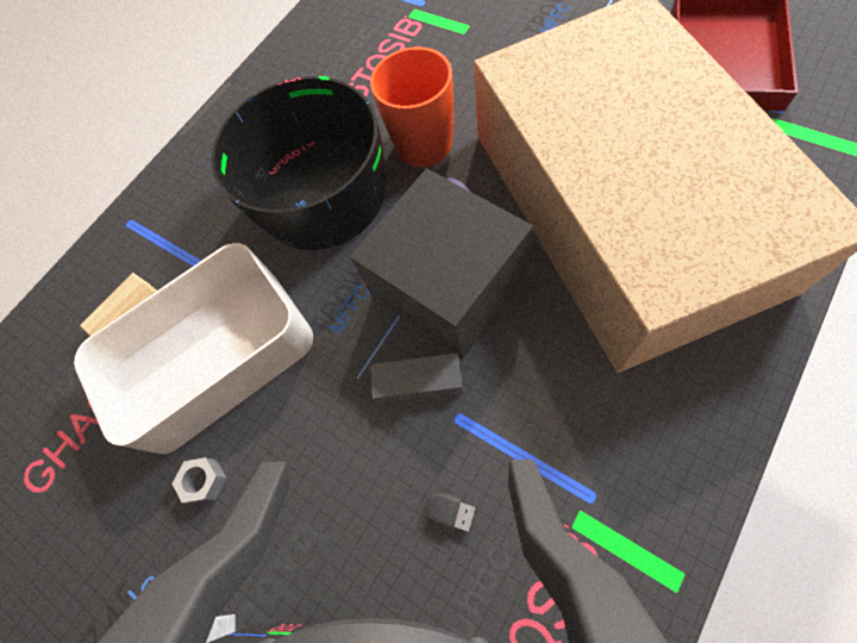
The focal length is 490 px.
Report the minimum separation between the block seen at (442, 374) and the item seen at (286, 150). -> 10.5 cm
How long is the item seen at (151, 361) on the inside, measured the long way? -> 13.5 cm
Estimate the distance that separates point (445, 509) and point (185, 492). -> 16.7 cm
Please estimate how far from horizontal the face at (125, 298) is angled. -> 0°
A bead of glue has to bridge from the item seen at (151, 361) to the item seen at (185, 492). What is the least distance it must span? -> 1.8 cm
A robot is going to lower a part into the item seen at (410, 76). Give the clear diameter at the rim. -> 5.5 cm
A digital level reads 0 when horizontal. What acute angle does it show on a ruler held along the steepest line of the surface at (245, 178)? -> 81°
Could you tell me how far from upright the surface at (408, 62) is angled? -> 2°
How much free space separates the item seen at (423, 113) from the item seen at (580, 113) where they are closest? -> 1.6 cm
